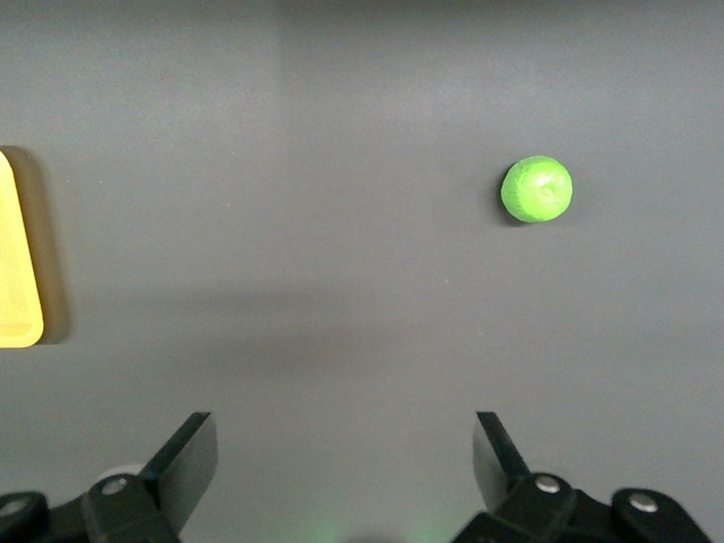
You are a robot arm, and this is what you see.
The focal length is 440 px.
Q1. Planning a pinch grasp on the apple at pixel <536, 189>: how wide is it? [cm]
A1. Approx. 7.7 cm

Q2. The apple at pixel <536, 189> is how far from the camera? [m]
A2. Approx. 0.466 m

